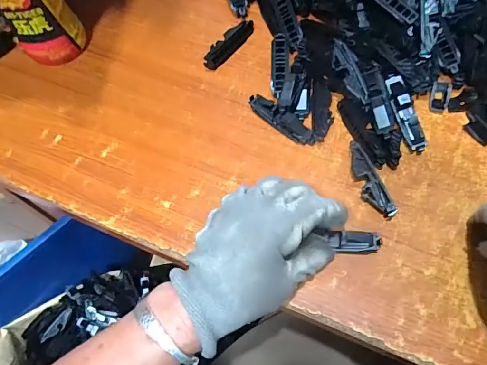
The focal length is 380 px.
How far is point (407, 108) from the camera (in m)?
0.363
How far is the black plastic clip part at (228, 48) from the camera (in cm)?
43.8
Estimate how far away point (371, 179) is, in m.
0.348
